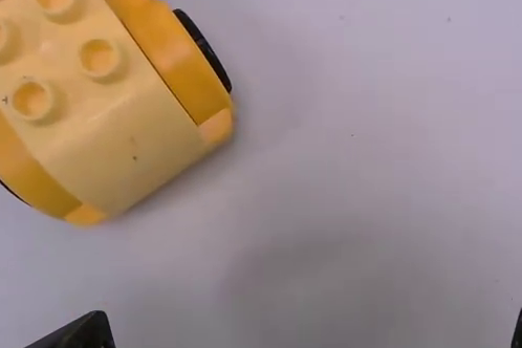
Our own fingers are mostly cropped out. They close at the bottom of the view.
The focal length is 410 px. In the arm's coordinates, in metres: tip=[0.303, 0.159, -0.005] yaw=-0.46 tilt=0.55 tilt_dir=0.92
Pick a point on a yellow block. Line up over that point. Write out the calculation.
Yellow block: pixel (73, 85)
Where the gripper would land: (302, 301)
Gap right in the picture ≈ -0.052 m
Gap up in the picture ≈ 0.056 m
Picture right, in the arm's axes = (cos(yaw), sin(yaw)) = (cos(-0.46), sin(-0.46)) = (0.896, -0.444)
Picture up, in the arm's axes = (-sin(yaw), cos(yaw)) = (0.444, 0.896)
Move = gap right × picture right + gap up × picture up = -0.052 × (0.896, -0.444) + 0.056 × (0.444, 0.896) = (-0.022, 0.073) m
New position = tip + move = (0.303, 0.159) + (-0.022, 0.073) = (0.281, 0.232) m
Distance to move = √((-0.022)² + 0.073²) = 0.076 m
Lined up before moving (within 0.02 m)? 0.076 ≥ 0.02, so no
